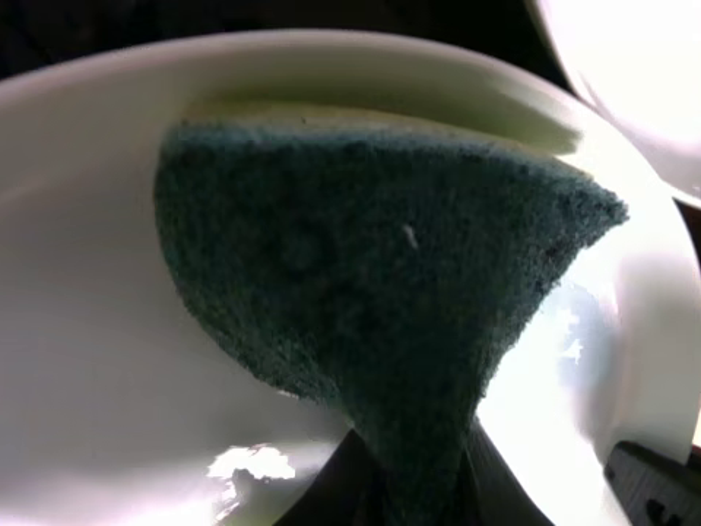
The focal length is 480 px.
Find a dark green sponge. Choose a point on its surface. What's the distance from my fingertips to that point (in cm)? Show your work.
Where the fingertips would meet: at (413, 432), depth ≈ 9.5 cm
Dark green sponge: at (374, 234), depth ≈ 7.3 cm
Ahead = object depth − fingertip depth = 7.3 − 9.5 = -2.2 cm
Right of the fingertips ≈ -0.6 cm
Down from the fingertips ≈ -3.8 cm
Straight-line distance = √(ahead² + right² + down²) = √((-2.2)² + (-0.6)² + (-3.8)²) = 4.4 cm
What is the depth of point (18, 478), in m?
0.09
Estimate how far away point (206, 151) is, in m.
0.07
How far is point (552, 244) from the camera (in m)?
0.08
